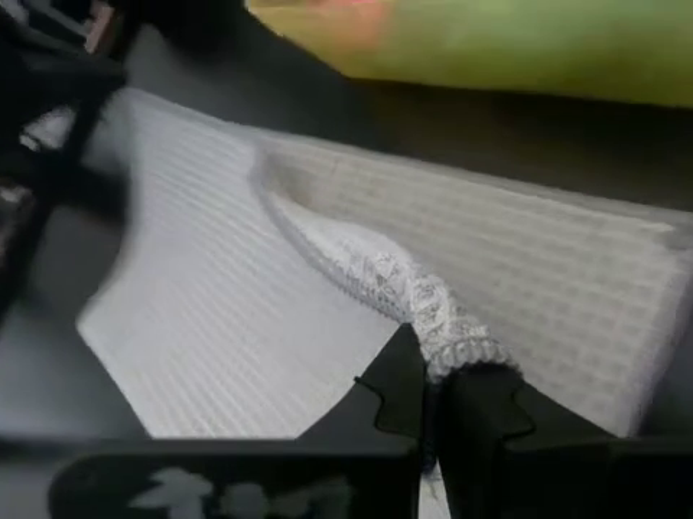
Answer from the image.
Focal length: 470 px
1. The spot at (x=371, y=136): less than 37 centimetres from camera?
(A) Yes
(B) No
(A) Yes
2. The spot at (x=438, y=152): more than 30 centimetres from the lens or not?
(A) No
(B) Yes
(A) No
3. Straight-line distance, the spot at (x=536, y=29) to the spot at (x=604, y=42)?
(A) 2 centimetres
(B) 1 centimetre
(A) 2 centimetres
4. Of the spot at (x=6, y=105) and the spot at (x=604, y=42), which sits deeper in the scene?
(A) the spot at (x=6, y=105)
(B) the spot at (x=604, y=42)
(A) the spot at (x=6, y=105)
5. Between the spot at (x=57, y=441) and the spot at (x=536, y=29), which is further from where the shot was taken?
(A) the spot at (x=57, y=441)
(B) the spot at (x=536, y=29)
(A) the spot at (x=57, y=441)
